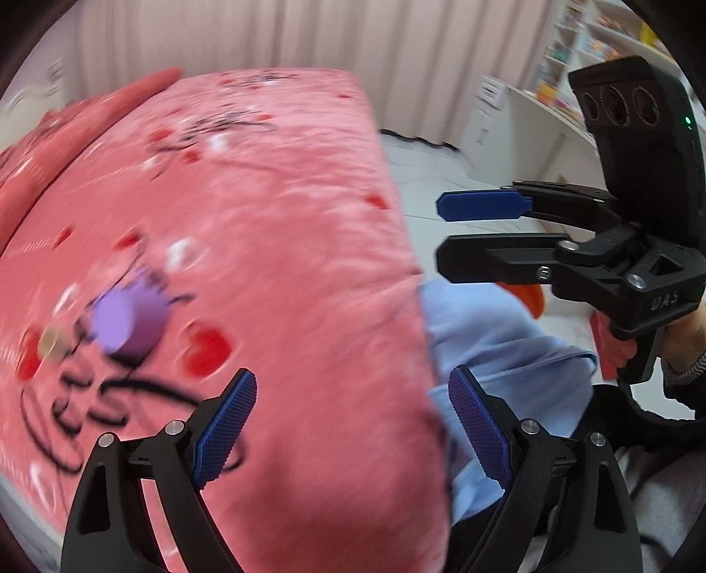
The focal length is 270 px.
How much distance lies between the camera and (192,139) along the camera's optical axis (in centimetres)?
42.7

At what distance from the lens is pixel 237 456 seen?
16.3 centimetres

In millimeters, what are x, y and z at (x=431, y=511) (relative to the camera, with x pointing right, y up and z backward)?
(66, -169, -166)

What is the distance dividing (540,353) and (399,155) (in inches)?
64.64

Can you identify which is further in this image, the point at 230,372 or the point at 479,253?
the point at 230,372

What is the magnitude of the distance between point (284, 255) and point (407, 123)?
1826 mm

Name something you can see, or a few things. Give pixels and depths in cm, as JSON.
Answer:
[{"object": "light blue trouser leg", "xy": [508, 353], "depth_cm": 22.2}, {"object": "purple cup", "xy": [128, 320], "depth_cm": 16.3}, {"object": "white desk", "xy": [530, 115], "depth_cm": 104.6}]

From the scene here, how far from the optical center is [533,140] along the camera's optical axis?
1196 mm

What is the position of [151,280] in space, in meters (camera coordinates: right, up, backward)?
(-0.215, 0.025, -0.236)

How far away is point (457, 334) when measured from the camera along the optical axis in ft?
0.869

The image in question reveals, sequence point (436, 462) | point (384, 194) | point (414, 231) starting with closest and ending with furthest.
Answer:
point (436, 462) → point (384, 194) → point (414, 231)

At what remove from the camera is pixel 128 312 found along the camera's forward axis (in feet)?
0.539

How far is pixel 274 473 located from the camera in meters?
0.161

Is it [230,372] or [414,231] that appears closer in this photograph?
[230,372]

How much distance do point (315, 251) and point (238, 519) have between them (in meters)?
0.261

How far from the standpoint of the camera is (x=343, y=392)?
0.676ft

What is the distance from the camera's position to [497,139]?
1.250 m

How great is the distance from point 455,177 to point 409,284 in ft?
4.989
